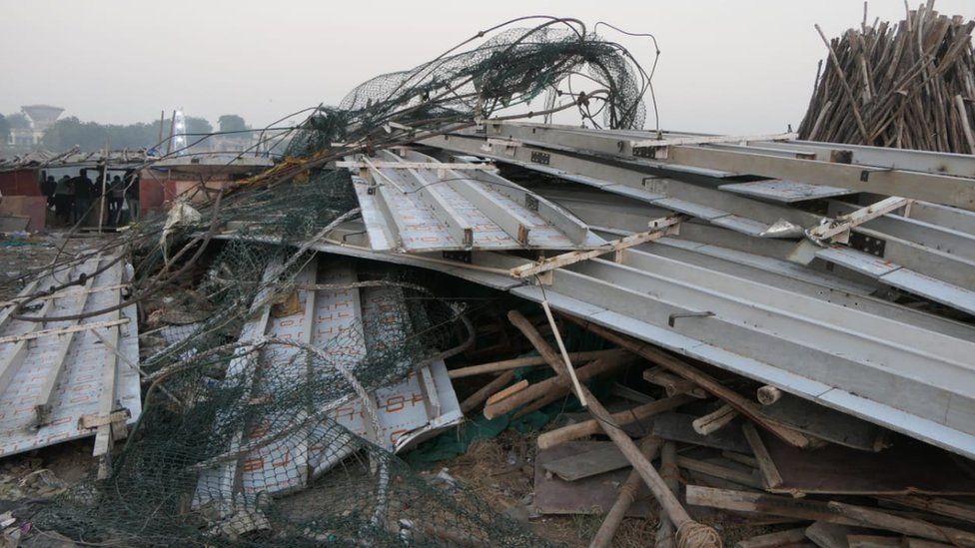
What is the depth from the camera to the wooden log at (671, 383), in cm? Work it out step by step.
Edges: (643, 371), (703, 399)
Real span across the view ≈ 37.2 cm
Span in the image = √((703 − 643)² + (399 − 371)²) = 66 px
Focal length ≈ 640 px
Distance = focal length × real span / span in the image = 640 × 37.2 / 66 = 360.7 cm
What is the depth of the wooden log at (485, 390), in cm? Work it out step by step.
Edges: (461, 410), (514, 372)
Real span across the view ≈ 46.1 cm
Span in the image = √((514 − 461)² + (410 − 372)²) = 65 px
Distance = focal length × real span / span in the image = 640 × 46.1 / 65 = 453.9 cm
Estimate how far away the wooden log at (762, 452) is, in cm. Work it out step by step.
Edges: (745, 423), (778, 491)
Real span across the view ≈ 39.0 cm
Span in the image = √((778 − 745)² + (491 − 423)²) = 76 px
Distance = focal length × real span / span in the image = 640 × 39.0 / 76 = 328.4 cm
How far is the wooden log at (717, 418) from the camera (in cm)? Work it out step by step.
Edges: (694, 431), (735, 410)
Real span across the view ≈ 23.7 cm
Span in the image = √((735 − 694)² + (431 − 410)²) = 46 px
Distance = focal length × real span / span in the image = 640 × 23.7 / 46 = 329.7 cm
